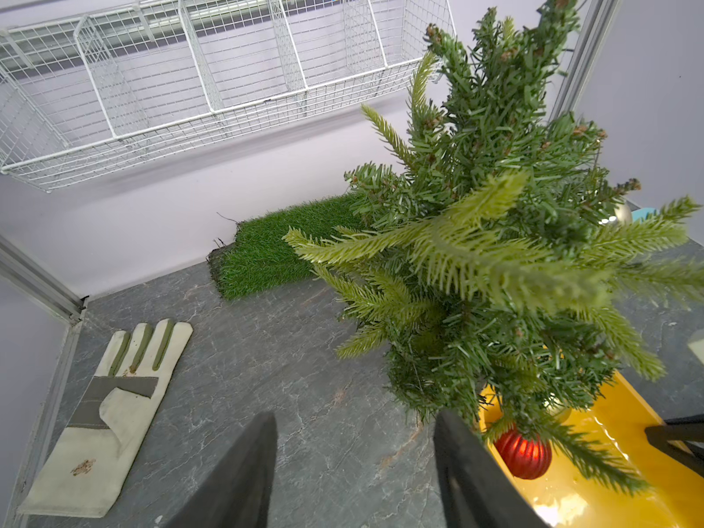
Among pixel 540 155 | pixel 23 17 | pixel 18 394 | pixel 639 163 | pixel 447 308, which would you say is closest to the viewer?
pixel 540 155

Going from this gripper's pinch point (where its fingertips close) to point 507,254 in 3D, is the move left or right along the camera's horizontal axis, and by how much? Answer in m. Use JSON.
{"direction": "right", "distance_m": 0.046}

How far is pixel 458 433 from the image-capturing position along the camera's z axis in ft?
0.268

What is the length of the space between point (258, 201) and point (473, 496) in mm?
624

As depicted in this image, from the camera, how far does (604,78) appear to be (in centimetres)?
64.8

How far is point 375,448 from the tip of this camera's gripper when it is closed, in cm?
34.0

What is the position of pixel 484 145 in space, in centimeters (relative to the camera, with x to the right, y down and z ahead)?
(7.7, -6.5, 17.3)

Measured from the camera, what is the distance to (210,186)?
56.9 cm

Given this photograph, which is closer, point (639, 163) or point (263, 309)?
point (263, 309)

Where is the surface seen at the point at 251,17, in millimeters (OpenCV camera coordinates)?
(-145, -329, 418)

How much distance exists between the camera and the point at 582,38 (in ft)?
2.117

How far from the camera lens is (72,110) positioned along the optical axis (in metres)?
0.417

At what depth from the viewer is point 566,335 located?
0.557ft

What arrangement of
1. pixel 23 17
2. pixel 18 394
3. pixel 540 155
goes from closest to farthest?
pixel 540 155 → pixel 23 17 → pixel 18 394

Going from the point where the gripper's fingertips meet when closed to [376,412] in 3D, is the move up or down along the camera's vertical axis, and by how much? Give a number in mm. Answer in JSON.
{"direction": "down", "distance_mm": 142}

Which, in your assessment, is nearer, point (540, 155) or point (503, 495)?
point (503, 495)

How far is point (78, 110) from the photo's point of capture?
0.419m

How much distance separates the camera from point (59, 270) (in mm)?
567

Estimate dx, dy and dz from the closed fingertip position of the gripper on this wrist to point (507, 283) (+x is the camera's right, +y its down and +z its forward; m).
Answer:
(0.042, -0.045, -0.016)

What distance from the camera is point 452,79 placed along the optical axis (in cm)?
16.4

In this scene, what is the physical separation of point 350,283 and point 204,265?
484 mm

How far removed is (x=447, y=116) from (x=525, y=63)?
0.147 feet

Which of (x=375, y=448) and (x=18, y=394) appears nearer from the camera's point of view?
(x=375, y=448)

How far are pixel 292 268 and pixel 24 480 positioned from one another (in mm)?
484

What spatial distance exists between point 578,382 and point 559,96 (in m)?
0.763

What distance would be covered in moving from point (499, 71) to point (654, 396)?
479 mm

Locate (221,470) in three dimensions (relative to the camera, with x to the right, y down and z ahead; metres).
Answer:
(-0.030, 0.045, 0.069)
